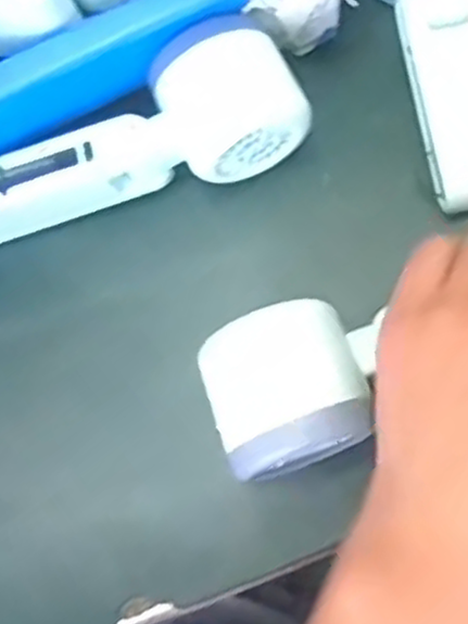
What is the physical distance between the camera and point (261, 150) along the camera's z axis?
343mm

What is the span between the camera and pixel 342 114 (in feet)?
1.19

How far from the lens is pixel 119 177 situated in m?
0.35

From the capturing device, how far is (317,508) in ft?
1.07

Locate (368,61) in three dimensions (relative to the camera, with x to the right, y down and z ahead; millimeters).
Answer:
(64, -119, 363)

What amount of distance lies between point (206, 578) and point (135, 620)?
0.105ft

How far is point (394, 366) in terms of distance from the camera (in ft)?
0.88

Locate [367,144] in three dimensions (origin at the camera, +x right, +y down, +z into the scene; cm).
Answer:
(6.2, -7.7, 35.7)

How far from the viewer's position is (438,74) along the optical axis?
334mm

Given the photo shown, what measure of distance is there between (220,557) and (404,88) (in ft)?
0.71

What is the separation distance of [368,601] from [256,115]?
196mm

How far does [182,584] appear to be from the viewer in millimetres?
338

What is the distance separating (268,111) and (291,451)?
0.14 m

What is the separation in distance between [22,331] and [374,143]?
0.593 feet

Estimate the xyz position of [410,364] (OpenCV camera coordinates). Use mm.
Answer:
(59, 17, 263)

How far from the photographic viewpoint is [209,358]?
0.31m

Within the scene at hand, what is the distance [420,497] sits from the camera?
24.7 centimetres
